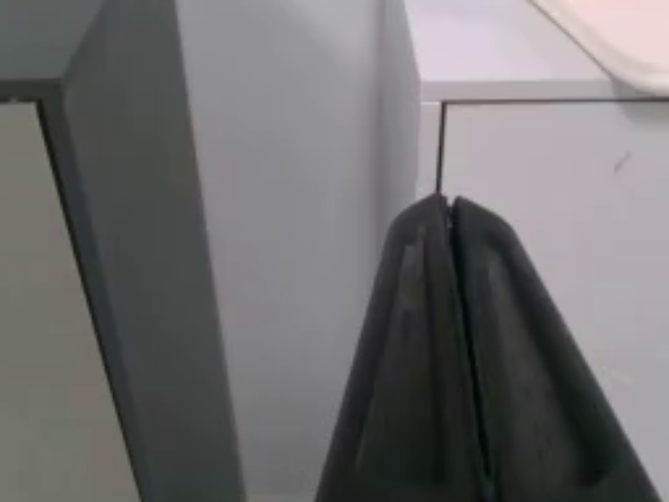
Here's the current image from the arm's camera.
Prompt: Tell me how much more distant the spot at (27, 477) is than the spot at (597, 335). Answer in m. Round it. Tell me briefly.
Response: 0.07 metres farther.

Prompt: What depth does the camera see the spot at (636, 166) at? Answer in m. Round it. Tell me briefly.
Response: Around 0.36 metres.

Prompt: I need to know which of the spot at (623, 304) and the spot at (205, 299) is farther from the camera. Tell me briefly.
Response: That would be the spot at (205, 299).

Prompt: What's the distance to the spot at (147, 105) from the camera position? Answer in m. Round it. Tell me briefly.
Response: It's 0.51 metres away.

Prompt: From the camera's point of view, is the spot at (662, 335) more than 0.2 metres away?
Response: yes

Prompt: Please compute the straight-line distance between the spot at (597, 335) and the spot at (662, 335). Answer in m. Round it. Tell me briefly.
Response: Around 0.03 metres, point to point.

